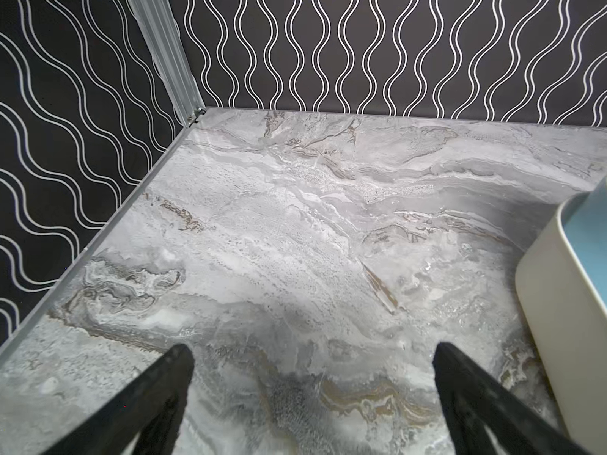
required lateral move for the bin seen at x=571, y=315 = Right
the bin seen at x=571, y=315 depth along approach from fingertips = 2 in
